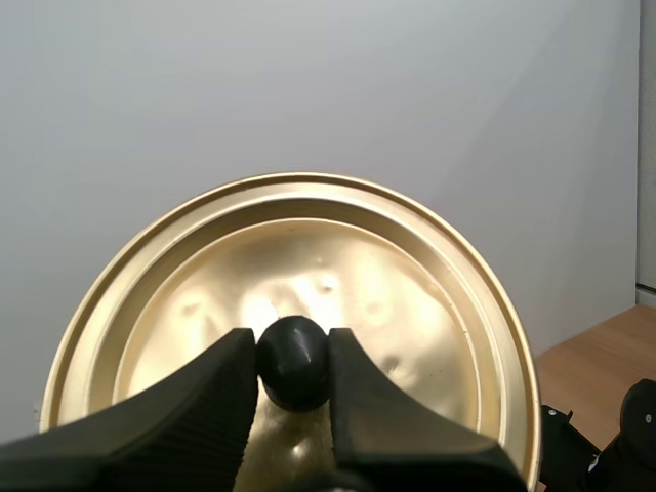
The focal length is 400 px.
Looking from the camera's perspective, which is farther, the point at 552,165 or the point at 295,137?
the point at 552,165

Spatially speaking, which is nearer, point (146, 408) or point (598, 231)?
point (146, 408)

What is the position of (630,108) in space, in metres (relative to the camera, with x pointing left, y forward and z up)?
(-0.475, 0.634, 0.221)

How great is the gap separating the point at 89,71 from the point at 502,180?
20.50 inches

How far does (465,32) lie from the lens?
49.6 centimetres

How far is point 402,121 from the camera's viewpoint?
49.5 cm

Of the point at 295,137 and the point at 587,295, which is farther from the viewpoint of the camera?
the point at 587,295

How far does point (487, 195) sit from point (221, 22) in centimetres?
40.8

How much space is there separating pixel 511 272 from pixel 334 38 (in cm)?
43.5

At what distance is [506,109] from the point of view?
549 mm

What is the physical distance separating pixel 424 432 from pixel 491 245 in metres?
0.586

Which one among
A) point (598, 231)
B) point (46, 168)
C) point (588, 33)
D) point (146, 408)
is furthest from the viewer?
point (598, 231)

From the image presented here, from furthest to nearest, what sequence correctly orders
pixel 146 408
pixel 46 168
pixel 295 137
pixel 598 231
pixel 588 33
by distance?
1. pixel 598 231
2. pixel 588 33
3. pixel 295 137
4. pixel 46 168
5. pixel 146 408

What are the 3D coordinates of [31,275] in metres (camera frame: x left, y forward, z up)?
(0.300, 0.389, -0.030)

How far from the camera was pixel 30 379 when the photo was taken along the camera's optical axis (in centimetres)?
41.9

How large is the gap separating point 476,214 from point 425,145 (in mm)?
136

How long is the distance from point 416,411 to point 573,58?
66.8 cm

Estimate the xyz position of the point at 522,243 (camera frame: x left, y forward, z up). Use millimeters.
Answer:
(-293, 623, 3)

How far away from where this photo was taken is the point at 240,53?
403mm

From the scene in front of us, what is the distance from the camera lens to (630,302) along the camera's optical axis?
75.7 centimetres

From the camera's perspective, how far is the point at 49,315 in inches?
15.97

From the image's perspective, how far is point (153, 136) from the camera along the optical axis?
1.287ft

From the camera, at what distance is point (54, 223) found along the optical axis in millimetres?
382
